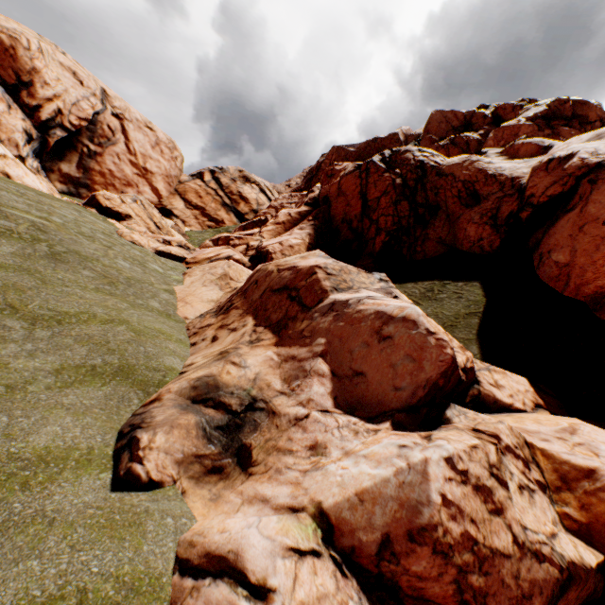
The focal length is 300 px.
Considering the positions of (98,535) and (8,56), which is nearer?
(98,535)

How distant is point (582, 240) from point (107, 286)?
25253mm

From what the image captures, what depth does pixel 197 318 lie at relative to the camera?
16.0 metres

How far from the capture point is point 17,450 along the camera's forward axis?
21.1ft

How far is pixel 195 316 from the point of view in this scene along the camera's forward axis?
1705cm

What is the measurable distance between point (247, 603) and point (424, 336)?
7045mm

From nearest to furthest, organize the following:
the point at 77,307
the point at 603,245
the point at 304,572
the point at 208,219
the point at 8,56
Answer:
1. the point at 304,572
2. the point at 77,307
3. the point at 603,245
4. the point at 8,56
5. the point at 208,219

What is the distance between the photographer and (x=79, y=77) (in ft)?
112

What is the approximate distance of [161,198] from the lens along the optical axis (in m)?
46.2

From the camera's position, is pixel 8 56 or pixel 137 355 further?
pixel 8 56

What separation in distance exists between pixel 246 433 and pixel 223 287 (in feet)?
42.8

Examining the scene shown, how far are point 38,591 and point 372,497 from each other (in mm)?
5727

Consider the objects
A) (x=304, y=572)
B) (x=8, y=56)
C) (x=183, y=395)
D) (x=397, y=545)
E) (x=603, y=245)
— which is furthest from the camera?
(x=8, y=56)

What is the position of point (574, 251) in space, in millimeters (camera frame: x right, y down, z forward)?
(15442, -2874, 17188)

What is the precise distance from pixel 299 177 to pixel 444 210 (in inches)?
1920

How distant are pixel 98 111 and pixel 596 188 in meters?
49.2

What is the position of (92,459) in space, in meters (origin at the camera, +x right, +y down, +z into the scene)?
(-4.79, 3.59, 6.89)

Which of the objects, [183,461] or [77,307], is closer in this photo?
[183,461]

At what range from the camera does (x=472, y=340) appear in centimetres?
1695

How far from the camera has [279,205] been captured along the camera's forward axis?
50.9 meters

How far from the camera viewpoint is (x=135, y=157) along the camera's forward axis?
42.2 m

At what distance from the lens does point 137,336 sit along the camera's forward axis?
11.6 metres

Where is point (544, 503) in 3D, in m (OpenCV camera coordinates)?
(6.28, 5.22, 7.86)
